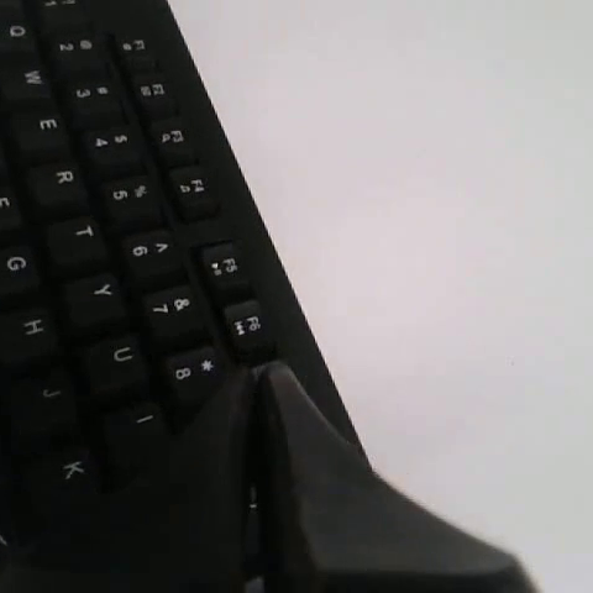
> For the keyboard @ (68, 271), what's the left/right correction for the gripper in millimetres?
Approximately 50 millimetres to the left.
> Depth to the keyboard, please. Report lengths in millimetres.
Around 167 millimetres.
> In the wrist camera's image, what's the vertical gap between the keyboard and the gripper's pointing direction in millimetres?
A correction of 15 millimetres up.
